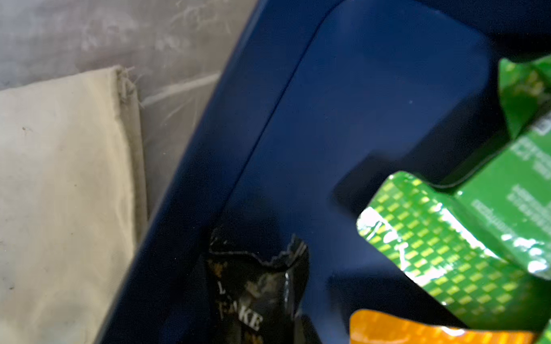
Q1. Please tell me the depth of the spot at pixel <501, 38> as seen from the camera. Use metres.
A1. approx. 0.095 metres

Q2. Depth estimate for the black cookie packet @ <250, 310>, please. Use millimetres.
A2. approx. 81 millimetres

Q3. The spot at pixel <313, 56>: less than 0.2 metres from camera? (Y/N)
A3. Y

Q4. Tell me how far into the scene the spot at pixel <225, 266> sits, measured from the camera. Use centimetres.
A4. approx. 8.9 centimetres

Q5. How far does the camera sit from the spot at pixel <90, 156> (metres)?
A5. approx. 0.122 metres

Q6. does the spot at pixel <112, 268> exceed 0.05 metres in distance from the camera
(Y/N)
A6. Y

